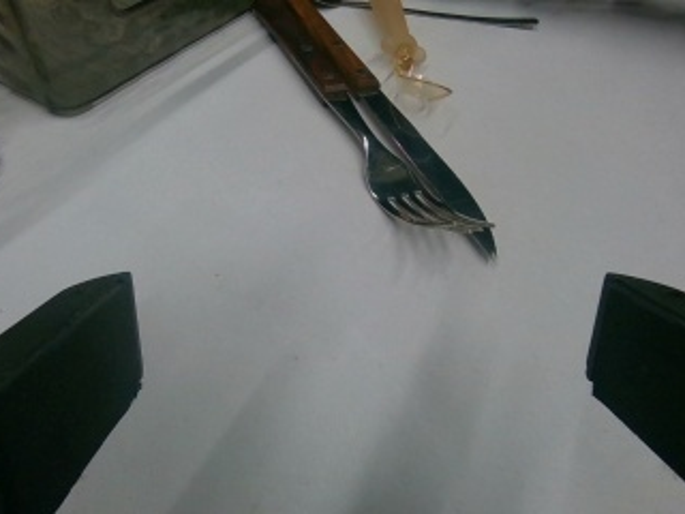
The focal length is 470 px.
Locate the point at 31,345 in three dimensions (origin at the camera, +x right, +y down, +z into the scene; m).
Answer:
(-0.041, 0.012, 0.058)

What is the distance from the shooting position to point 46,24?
166 mm

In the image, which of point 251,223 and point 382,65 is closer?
point 251,223

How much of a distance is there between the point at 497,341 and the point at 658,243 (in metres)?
0.097

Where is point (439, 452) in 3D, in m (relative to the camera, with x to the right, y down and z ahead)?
(0.027, 0.055, 0.132)

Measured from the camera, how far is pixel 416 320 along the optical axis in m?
0.158

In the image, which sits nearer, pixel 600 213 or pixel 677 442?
pixel 677 442

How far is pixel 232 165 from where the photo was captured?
0.625ft

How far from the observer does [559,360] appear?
157 millimetres

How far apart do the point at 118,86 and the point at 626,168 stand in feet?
0.800

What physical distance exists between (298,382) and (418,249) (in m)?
0.070

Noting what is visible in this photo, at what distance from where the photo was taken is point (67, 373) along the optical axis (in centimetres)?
6.2

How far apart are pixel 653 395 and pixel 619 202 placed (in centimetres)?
16.0

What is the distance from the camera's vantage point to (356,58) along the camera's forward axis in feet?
0.789

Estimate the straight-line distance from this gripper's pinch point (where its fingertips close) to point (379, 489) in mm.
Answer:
55

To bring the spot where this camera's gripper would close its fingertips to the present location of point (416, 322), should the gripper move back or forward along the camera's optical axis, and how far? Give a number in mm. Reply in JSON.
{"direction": "forward", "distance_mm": 44}

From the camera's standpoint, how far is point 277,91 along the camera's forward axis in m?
0.228

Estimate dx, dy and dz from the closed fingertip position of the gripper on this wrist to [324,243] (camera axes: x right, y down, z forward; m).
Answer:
(-0.011, -0.013, 0.059)

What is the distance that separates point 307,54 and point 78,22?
0.105m

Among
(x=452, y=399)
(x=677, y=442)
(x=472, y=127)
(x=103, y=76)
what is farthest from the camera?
(x=472, y=127)

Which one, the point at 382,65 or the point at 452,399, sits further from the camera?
the point at 382,65

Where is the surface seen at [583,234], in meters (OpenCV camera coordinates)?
(0.100, -0.009, 0.197)

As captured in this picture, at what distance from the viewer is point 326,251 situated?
0.559 ft

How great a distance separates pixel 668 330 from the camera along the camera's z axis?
7.5 centimetres

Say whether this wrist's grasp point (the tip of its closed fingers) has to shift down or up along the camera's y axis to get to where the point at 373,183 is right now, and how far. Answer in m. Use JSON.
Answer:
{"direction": "up", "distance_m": 0.038}

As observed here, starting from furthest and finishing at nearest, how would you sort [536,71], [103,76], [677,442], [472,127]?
[536,71] → [472,127] → [103,76] → [677,442]

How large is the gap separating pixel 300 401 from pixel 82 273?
0.083 meters
